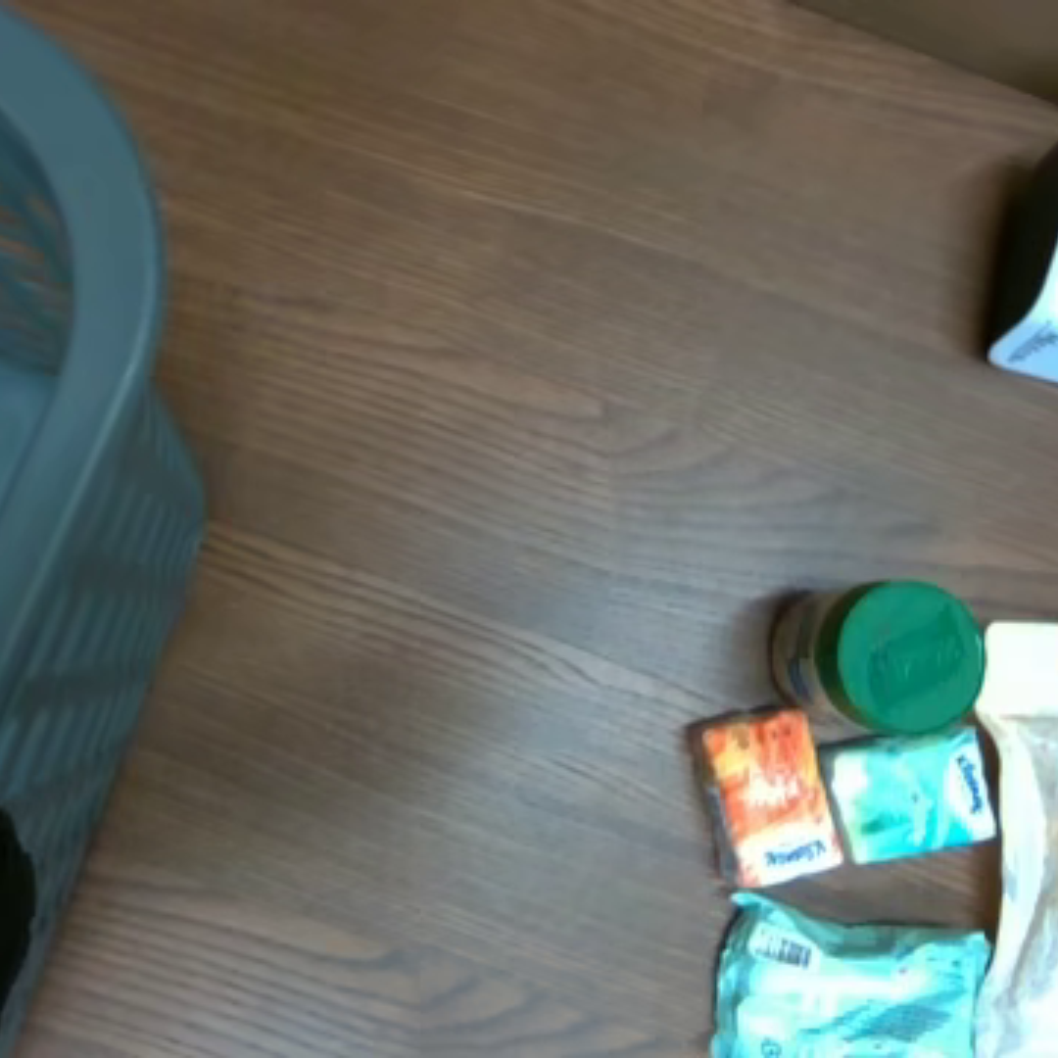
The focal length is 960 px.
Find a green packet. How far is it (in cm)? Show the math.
Pixel: (909, 794)
Edge pixels: (837, 807), (984, 779)
Size in pixels = √((984 − 837)² + (807 − 779)²) = 150 px
Real size ≈ 7.4 cm
Depth = focal length × real size / size in pixels = 960 × 7.4 / 150 = 47.4 cm
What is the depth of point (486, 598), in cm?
47.3
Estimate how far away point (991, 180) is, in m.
0.524
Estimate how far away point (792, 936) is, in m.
0.437
